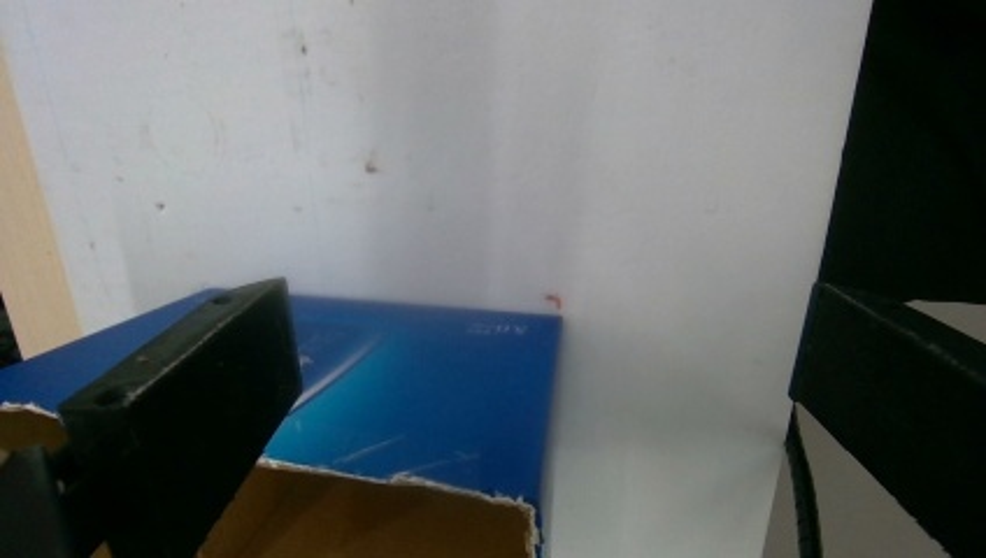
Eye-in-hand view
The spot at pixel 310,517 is 91 mm above the tabletop.
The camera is 292 mm above the tabletop.
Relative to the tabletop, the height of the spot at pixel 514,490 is 160 mm.
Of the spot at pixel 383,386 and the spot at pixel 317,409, the spot at pixel 383,386 is lower.
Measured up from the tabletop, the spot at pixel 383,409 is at 124 mm.
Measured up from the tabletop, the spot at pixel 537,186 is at 0 mm.
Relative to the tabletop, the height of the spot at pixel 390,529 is 90 mm.
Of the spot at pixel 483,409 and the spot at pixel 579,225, the spot at pixel 579,225 is lower.
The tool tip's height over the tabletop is 186 mm.
